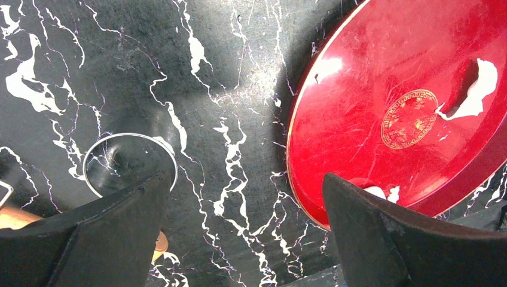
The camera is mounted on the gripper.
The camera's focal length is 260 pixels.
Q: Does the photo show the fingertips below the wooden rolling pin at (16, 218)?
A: no
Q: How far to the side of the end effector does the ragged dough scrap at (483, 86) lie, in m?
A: right by 0.249
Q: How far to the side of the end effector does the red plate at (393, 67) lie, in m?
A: right by 0.141
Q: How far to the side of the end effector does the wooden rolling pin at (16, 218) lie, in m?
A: left by 0.194
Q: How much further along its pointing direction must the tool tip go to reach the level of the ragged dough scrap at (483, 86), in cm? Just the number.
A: 13.8
